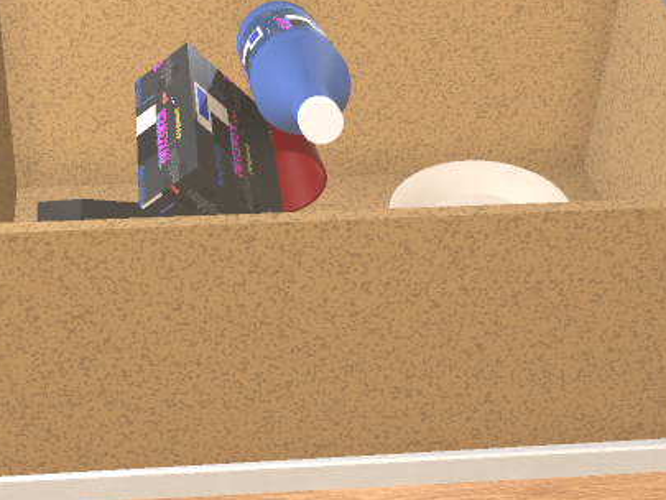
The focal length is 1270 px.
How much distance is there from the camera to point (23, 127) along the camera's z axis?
3.934ft

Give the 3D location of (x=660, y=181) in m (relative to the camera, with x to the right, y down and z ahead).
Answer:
(0.289, -0.060, 1.142)

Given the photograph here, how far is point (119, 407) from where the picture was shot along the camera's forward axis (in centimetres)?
90.7

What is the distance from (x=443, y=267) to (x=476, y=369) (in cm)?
10.1

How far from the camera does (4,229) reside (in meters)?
0.808

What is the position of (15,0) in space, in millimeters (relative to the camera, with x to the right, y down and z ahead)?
(-284, -223, 1123)

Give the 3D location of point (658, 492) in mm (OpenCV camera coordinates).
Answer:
(499, 372, 1981)

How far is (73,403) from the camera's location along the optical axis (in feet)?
2.948

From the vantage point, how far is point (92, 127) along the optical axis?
47.67 inches

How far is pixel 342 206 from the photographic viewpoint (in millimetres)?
1243

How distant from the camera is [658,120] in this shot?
1.140 meters

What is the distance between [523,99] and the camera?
126.7 cm

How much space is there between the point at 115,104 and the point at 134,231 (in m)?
0.408

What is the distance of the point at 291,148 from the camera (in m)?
1.056
